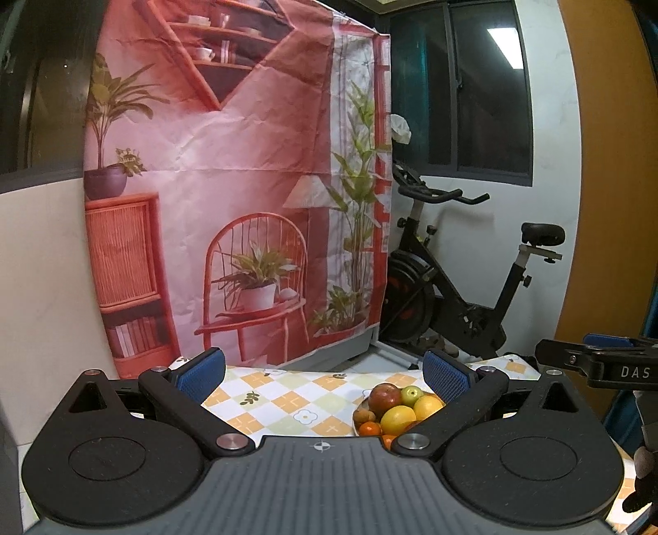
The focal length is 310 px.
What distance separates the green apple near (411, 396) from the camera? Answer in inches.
Close to 20.8 in.
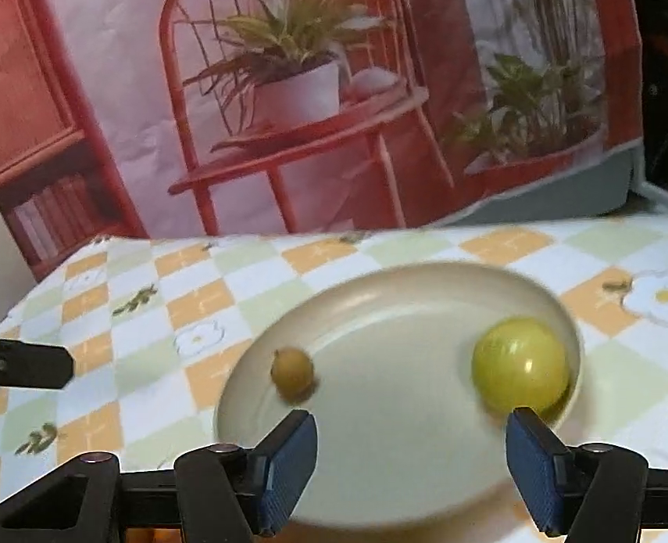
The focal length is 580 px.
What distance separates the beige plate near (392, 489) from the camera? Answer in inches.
Close to 10.2 in.
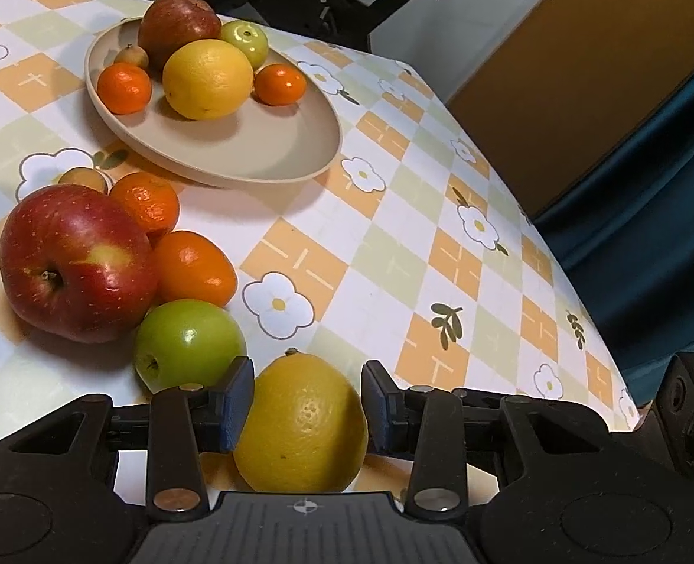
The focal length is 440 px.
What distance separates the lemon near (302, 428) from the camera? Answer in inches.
Close to 5.6 in.
